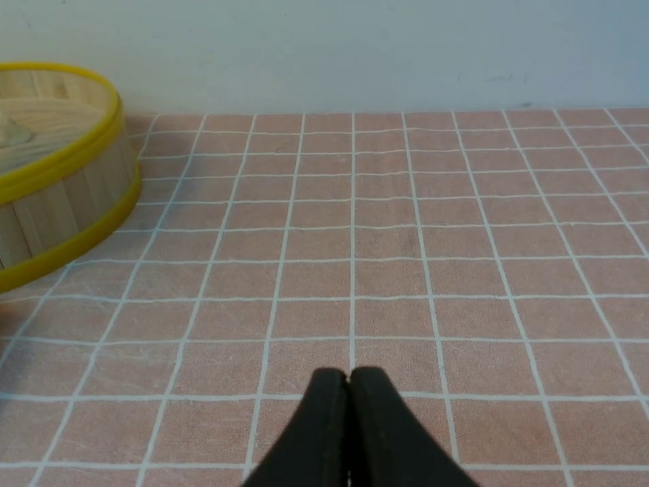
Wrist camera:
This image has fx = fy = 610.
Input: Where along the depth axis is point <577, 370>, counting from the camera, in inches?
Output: Approximately 11.3 in.
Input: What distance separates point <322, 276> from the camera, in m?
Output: Approximately 0.358 m.
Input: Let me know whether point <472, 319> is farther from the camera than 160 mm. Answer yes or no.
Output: Yes.
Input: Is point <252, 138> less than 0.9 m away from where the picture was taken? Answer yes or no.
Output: Yes.
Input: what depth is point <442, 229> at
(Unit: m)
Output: Approximately 0.393 m.
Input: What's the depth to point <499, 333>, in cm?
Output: Approximately 31.1 cm.
